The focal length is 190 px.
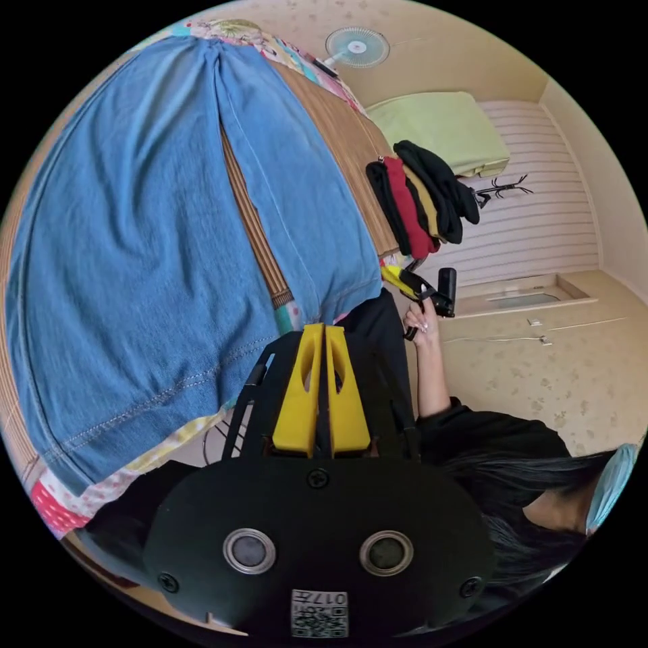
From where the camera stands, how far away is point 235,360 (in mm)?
167

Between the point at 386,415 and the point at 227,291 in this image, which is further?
the point at 227,291

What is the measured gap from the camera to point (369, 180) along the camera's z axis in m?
0.49

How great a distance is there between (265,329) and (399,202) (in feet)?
1.93

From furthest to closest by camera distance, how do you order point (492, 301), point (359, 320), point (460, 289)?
point (460, 289)
point (492, 301)
point (359, 320)

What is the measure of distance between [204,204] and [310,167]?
0.23m

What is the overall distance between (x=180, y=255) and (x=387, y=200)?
0.60 meters

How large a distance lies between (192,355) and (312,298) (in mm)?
151

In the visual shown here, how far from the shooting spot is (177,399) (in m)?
0.12

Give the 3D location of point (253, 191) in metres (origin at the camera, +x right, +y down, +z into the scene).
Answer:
(-0.089, -0.171, 0.187)

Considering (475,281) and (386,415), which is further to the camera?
(475,281)

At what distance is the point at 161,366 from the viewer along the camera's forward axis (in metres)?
0.11

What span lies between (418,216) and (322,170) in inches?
15.01

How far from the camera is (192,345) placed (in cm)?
13.2

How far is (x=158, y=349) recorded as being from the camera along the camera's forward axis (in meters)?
0.11

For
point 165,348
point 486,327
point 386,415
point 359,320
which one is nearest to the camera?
point 386,415

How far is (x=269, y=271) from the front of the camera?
8.04 inches

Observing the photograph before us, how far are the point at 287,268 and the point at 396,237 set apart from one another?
1.676 ft

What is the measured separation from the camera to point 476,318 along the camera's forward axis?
50.77 inches

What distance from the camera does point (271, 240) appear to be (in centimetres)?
20.4

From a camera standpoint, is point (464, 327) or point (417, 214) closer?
point (417, 214)

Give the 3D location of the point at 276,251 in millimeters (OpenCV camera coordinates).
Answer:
(-58, -94, 208)

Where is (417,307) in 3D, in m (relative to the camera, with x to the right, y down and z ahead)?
(0.201, -0.052, 0.389)
